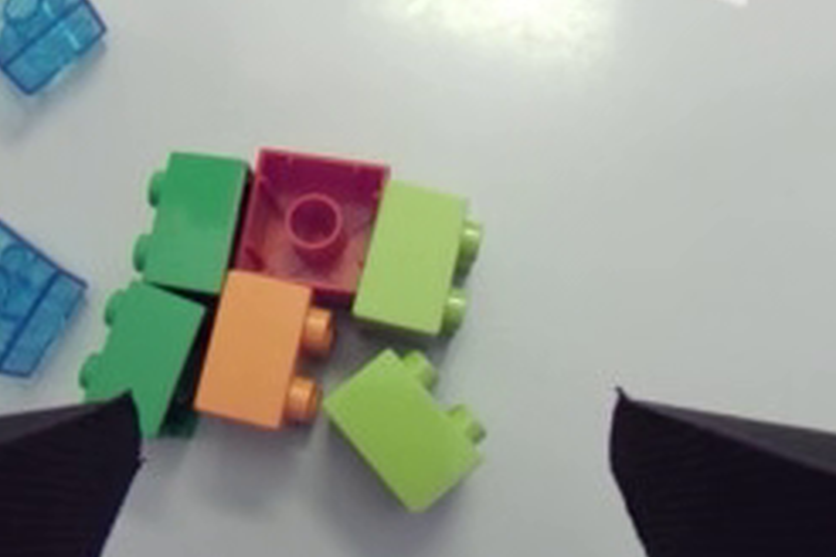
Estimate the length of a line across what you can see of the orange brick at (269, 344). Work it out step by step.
Actual size ≈ 3.1 cm
Edges: (251, 421), (285, 282)
Apparent size = sqrt((285 - 251)^2 + (421 - 282)^2) = 143 px
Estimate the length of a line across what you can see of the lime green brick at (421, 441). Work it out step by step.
Actual size ≈ 3.2 cm
Edges: (361, 370), (458, 484)
Apparent size = sqrt((458 - 361)^2 + (484 - 370)^2) = 150 px
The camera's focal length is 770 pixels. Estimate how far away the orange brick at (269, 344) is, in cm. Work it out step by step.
Distance = focal length * actual size / apparent size = 770 * 3.1 / 143 = 16.7 cm
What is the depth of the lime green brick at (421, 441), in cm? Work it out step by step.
Distance = focal length * actual size / apparent size = 770 * 3.2 / 150 = 16.4 cm
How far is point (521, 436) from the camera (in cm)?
18.5
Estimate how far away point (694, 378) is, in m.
0.188
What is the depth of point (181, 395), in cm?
16.9
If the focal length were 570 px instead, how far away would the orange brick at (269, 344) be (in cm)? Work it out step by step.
Distance = focal length * actual size / apparent size = 570 * 3.1 / 143 = 12.4 cm
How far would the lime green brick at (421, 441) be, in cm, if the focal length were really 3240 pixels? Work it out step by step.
Distance = focal length * actual size / apparent size = 3240 * 3.2 / 150 = 69.1 cm
